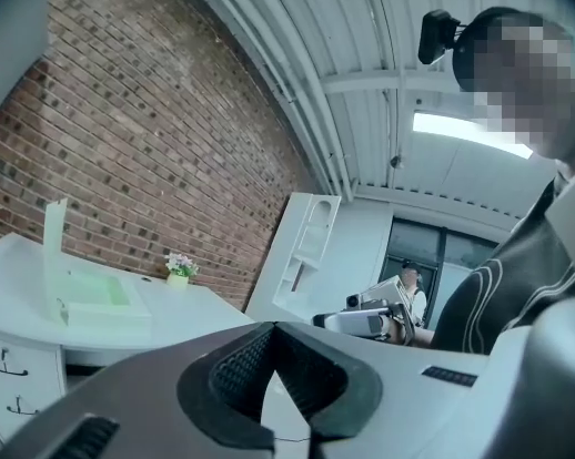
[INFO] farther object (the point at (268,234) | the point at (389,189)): The point at (389,189)
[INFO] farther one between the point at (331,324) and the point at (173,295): The point at (173,295)
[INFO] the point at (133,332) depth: 0.32 m
